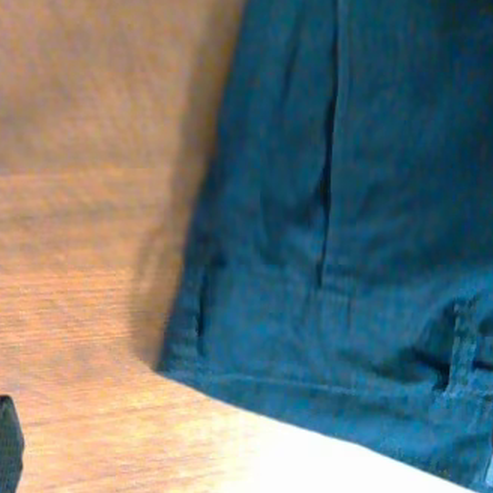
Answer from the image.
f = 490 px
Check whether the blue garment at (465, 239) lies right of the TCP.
yes
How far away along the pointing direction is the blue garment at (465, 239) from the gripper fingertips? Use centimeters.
around 14.6 cm
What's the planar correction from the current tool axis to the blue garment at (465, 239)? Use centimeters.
right by 10.0 cm, down by 3.0 cm
